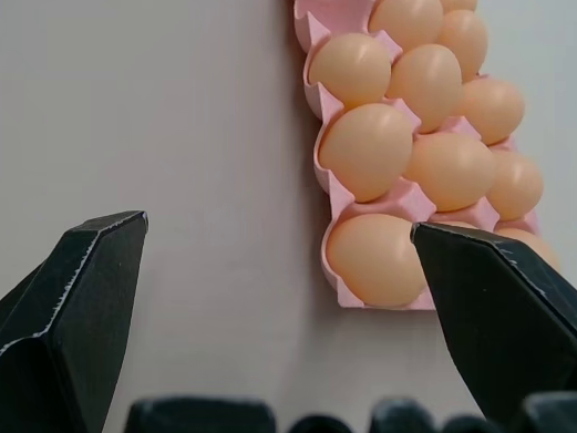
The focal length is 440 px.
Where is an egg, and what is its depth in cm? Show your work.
Position in the image: (353, 256)
Opposite edges: (362, 216), (386, 307)
Size in pixels = sqrt((386 - 362)**2 + (307 - 216)**2) = 94 px
Real size ~ 3.9 cm
Distance from the camera = focal length * real size / size in pixels = 440 * 3.9 / 94 = 18.3 cm
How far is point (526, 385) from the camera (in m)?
0.07
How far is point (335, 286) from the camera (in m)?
0.18
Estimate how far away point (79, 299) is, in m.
0.06
